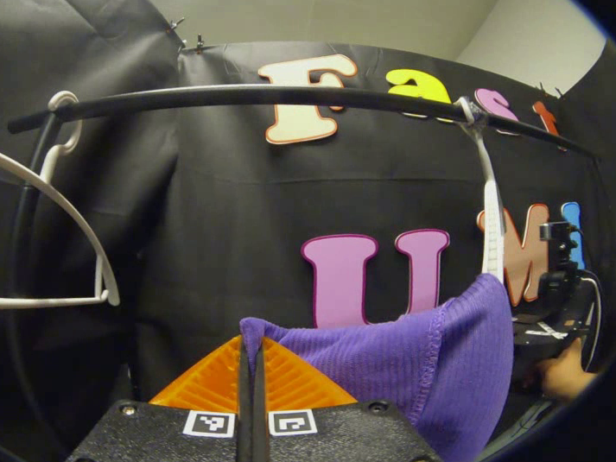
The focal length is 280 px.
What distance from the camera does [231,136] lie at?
56.8cm

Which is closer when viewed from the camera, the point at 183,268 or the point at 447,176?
the point at 183,268

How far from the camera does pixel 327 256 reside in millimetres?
513

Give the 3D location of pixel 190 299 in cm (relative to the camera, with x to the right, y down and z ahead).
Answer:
(-19.8, 13.9, 43.5)

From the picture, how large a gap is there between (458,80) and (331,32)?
125.2 centimetres

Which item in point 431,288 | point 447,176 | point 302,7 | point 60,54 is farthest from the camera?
point 302,7

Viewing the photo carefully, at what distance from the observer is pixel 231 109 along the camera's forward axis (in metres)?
0.593

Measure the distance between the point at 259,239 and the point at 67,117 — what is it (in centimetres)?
40.4

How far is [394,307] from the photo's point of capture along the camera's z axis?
0.503 meters

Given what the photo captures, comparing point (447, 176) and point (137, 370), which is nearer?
point (137, 370)

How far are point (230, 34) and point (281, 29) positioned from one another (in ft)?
1.179

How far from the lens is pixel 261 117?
597mm

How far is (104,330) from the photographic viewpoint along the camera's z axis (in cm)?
32.0

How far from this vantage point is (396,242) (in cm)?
52.8

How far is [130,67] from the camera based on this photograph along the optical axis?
0.376m

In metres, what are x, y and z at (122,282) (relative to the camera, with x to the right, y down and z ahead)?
(-0.298, 0.106, 0.373)

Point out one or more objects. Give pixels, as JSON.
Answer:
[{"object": "purple garment", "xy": [434, 361]}]

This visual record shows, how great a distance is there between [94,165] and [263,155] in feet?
1.147
